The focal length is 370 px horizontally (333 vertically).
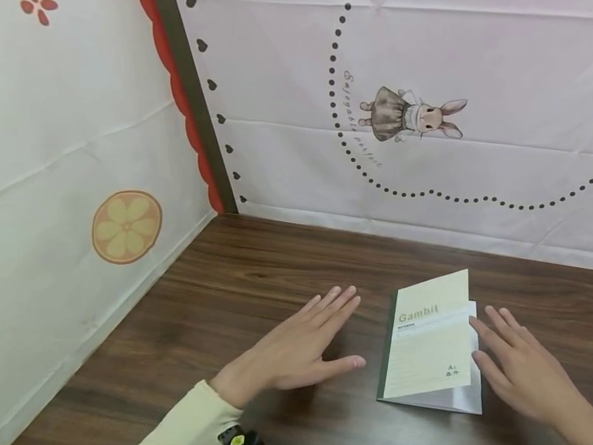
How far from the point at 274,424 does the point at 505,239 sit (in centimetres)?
53.2

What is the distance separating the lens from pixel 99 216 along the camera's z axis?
61.0 centimetres

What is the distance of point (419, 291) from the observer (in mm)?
578

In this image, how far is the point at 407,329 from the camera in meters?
0.539

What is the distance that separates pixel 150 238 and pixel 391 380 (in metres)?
0.478

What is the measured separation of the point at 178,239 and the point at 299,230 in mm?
229

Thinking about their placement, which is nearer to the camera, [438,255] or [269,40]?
[269,40]

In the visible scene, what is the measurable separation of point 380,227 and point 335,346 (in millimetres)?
300

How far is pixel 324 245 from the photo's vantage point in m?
0.765

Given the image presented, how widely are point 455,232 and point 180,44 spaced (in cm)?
58.1

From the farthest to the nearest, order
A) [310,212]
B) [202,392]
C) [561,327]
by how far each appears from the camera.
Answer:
[310,212] > [561,327] > [202,392]

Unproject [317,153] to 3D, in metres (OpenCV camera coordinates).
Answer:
(0.040, -0.138, 0.697)

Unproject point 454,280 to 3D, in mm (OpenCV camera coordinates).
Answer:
(241, 98, 534)

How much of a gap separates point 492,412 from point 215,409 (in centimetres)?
34.9

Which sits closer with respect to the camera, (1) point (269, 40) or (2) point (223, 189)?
(1) point (269, 40)

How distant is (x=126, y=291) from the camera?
67.5 cm

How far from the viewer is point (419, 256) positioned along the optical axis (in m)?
0.706

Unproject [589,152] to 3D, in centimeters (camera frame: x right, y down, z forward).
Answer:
(46.5, -12.8, 52.3)

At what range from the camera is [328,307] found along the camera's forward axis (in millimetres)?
500

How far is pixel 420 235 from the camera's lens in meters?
0.727

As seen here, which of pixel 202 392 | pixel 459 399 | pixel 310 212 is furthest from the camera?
pixel 310 212

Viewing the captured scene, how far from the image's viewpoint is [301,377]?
42.2 cm

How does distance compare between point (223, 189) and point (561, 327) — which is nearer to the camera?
point (561, 327)
